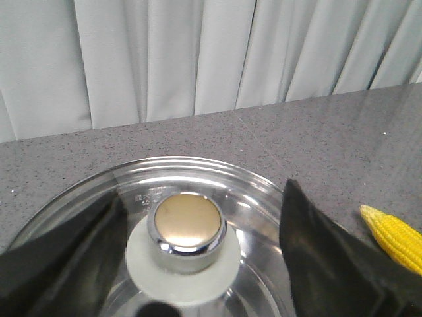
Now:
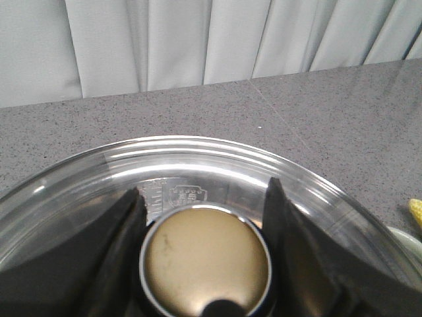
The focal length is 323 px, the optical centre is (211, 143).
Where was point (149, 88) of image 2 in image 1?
[148, 120]
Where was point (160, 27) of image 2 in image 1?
[157, 70]
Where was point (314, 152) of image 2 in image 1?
[286, 170]
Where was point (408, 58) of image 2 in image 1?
[371, 88]
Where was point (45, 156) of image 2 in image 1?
[63, 178]
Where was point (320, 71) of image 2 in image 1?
[293, 101]
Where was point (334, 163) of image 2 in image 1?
[302, 178]
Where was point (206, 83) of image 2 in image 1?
[196, 114]
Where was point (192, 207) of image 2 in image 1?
[181, 193]
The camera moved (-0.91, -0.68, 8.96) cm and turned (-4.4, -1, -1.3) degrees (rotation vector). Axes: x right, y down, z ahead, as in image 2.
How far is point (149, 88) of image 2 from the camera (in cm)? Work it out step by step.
Match in image 1: (148, 120)
Lens distortion: small
Without the rotation = (148, 120) rotated by (4.4, 1, 1.3) degrees = (154, 94)
Shift in y = 94 - 88 = 6 px, too small to triangulate
Depth ≈ 50.8 cm
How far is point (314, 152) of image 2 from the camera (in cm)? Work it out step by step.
Match in image 1: (286, 170)
Lens distortion: small
Without the rotation = (286, 170) rotated by (4.4, 1, 1.3) degrees = (291, 147)
Shift in x = 291 - 314 = -23 px
Pixels from centre = 291 - 211 = 80 px
Depth = (focal length · move right - pixels from centre · move ahead) / shift = (323 · (-0.91) - 80 · 8.96) / (-23) = (-293.93 - 716.8) / (-23) = -1010.73 / (-23) = 43.9 cm
